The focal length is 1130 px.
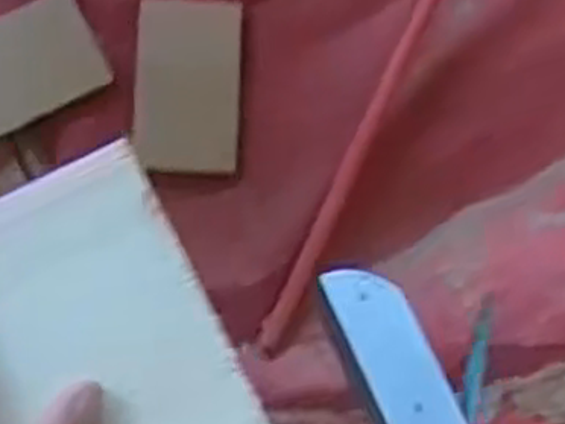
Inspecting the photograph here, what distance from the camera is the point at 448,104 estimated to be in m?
1.222

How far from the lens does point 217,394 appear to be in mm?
457

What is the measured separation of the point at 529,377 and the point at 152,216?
894 millimetres

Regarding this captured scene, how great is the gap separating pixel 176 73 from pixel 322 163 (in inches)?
7.30

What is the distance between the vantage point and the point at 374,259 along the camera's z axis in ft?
4.035

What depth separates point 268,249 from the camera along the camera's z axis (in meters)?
1.222

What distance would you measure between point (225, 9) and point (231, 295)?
310mm

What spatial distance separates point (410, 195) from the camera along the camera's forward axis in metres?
1.226

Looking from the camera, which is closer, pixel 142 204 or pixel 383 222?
pixel 142 204

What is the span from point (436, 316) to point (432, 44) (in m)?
0.292

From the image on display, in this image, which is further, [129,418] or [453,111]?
[453,111]

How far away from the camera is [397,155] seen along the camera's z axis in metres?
1.220

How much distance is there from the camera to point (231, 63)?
123.1 cm

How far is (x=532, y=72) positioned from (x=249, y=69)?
12.06 inches

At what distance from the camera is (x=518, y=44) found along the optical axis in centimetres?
124.9

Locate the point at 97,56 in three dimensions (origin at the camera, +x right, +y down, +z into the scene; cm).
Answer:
(-20.0, -16.8, 121.8)

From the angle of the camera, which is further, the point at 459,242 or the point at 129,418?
the point at 459,242

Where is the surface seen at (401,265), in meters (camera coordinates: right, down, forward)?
(0.128, 0.057, 1.233)

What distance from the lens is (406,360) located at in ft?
1.628

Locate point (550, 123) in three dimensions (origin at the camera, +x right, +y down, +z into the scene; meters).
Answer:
(0.293, -0.097, 1.270)

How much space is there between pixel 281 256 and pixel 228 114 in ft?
0.538
